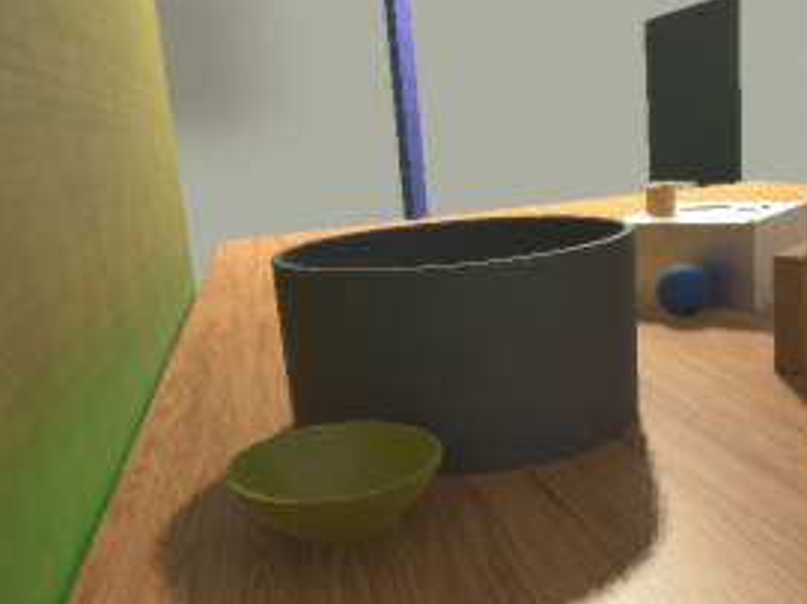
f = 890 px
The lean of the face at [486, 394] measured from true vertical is 1°.
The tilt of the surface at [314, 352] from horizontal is 89°.
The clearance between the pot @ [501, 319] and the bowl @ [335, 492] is 0.7cm.
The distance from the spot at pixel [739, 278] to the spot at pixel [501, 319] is 35.4cm.
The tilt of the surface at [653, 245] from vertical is 0°.
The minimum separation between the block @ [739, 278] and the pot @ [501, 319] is 19.0cm.
